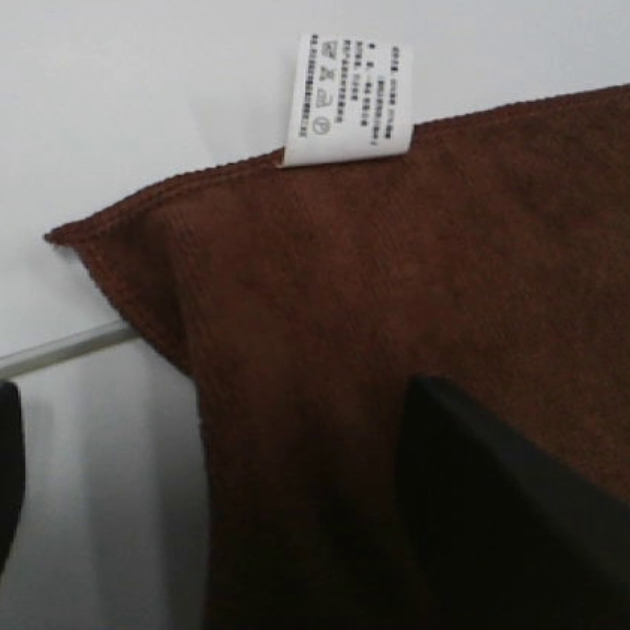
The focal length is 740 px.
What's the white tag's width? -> 2.6 centimeters
